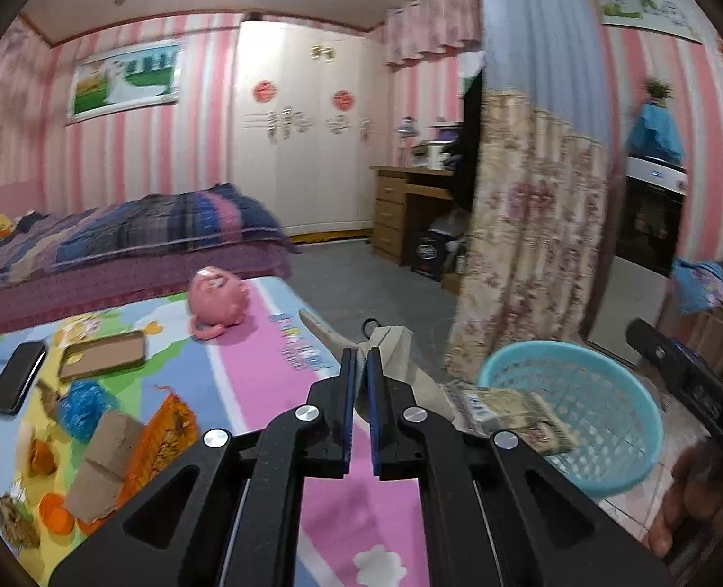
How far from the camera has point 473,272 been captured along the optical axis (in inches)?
31.70

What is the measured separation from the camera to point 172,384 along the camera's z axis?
26.6cm

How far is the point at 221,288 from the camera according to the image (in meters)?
0.359

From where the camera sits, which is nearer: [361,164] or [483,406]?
[483,406]

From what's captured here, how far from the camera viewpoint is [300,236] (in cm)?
262.6

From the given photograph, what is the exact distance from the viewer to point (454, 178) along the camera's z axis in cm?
146.4

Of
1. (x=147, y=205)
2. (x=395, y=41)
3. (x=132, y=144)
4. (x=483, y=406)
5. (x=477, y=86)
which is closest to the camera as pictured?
(x=483, y=406)

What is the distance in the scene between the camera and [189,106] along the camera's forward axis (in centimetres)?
208.6

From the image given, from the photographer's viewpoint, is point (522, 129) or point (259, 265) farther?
point (259, 265)

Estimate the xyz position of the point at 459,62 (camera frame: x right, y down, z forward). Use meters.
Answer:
(0.838, -1.947, 1.793)

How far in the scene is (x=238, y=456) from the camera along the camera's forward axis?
0.214 ft

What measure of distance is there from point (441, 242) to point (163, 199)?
6.678ft

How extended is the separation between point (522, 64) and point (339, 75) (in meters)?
2.302

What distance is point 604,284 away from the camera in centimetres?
116.4

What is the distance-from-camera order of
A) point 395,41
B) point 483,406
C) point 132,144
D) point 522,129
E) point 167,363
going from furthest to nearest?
point 395,41
point 132,144
point 522,129
point 167,363
point 483,406

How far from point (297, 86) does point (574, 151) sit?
229.5 cm

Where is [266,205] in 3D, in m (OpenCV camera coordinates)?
(-0.825, -0.756, 2.370)

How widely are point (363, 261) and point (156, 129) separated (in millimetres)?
2444

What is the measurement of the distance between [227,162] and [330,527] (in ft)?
10.297

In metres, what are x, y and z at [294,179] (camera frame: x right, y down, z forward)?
(-0.591, -1.012, 2.410)

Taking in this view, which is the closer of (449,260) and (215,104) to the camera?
(449,260)

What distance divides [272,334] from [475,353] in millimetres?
704

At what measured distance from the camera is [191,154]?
232.3 cm
